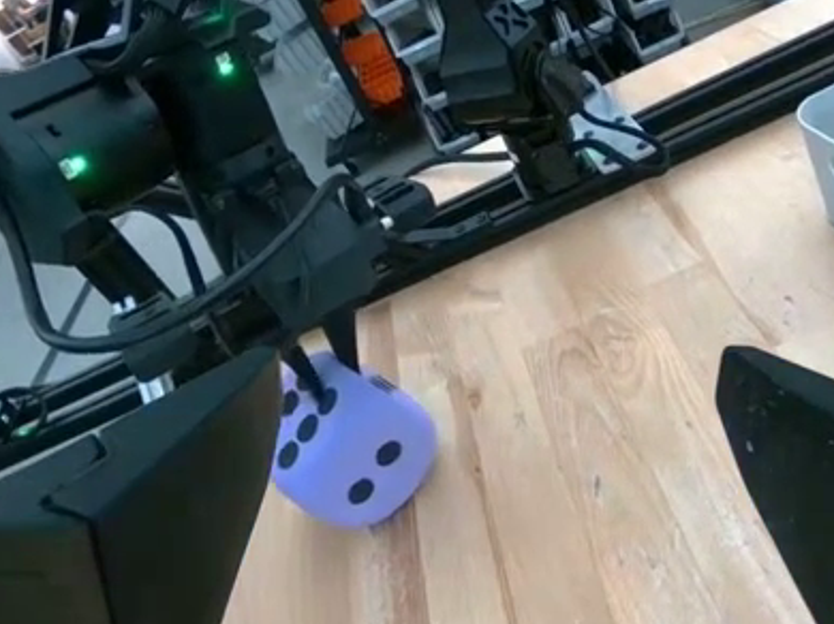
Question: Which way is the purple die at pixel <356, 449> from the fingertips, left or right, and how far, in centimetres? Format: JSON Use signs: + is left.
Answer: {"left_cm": 5.6}

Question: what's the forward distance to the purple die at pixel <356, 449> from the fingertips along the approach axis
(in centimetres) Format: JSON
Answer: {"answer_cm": 24.3}

